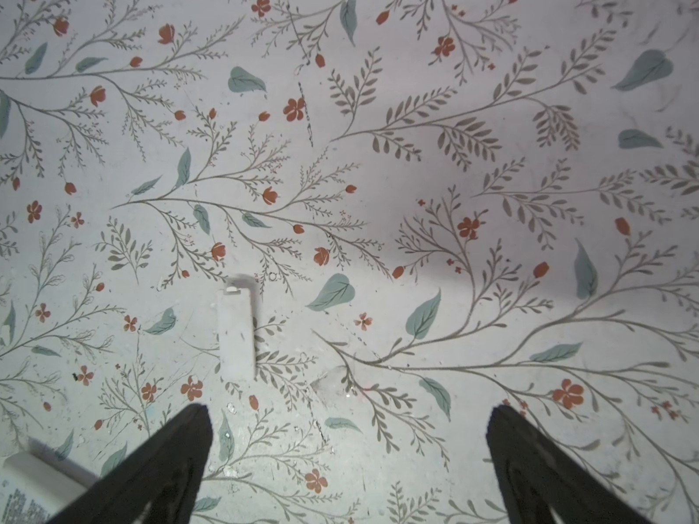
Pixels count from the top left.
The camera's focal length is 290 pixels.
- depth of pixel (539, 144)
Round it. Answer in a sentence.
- The depth is 7 inches.
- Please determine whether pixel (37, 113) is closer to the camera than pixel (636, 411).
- No.
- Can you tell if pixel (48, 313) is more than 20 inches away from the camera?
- No.
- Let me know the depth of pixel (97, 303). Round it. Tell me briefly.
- 9 inches from the camera.
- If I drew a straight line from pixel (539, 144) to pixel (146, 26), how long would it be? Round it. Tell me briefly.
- ~12 inches
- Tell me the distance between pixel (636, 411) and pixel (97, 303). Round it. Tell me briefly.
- Roughly 14 inches.
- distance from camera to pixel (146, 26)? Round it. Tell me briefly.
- Approximately 9 inches.
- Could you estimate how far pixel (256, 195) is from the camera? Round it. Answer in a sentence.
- It's about 8 inches away.
